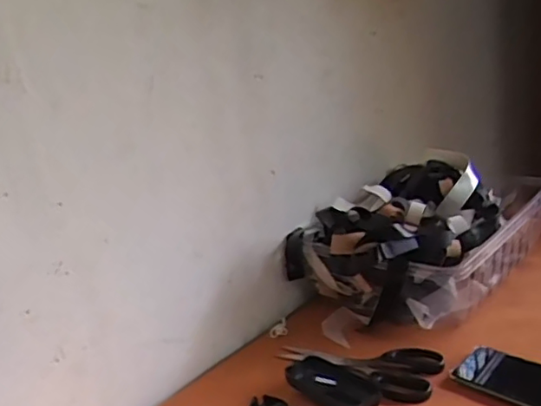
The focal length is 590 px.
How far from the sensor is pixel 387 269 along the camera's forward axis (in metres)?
0.713

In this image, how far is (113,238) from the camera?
0.607 meters

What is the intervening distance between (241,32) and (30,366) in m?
0.429

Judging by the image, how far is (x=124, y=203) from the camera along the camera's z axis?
0.613 m

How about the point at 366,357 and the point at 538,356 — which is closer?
the point at 538,356

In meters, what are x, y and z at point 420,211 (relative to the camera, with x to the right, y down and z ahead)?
(0.208, 0.011, 0.811)

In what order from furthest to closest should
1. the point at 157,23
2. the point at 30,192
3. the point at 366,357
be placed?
1. the point at 366,357
2. the point at 157,23
3. the point at 30,192

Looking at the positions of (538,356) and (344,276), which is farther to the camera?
(344,276)

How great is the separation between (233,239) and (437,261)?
0.841 feet

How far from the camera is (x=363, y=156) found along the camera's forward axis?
2.906 ft

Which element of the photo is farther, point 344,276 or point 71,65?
point 344,276

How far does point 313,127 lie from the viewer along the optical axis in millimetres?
804

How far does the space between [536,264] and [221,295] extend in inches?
18.15

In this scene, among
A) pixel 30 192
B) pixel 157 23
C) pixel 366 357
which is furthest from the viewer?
pixel 366 357

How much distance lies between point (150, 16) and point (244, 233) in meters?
0.294

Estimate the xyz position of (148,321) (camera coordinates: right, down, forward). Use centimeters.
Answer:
(-13.9, 13.5, 66.5)

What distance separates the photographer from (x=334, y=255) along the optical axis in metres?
0.739

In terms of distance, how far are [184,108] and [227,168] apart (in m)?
0.100

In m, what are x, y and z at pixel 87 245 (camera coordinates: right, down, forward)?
(-0.185, 0.042, 0.590)

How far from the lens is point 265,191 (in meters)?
0.777

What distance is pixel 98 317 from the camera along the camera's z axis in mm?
611

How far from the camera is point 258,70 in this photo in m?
0.723

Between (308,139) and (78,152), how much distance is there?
33.6cm
